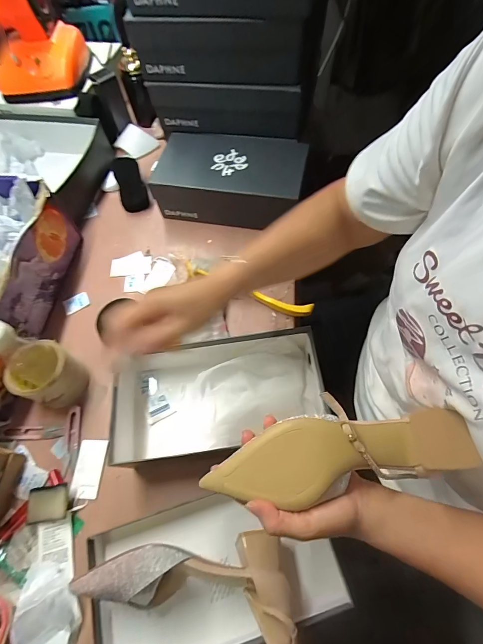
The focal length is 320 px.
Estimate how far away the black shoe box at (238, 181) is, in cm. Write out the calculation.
Endpoints: (151, 174), (302, 187)
Real size: about 32.3 cm
Size in pixels = sqrt((302 - 151)^2 + (187 - 174)^2) = 152 px
Distance from the camera = focal length * real size / size in pixels = 320 * 32.3 / 152 = 68.0 cm
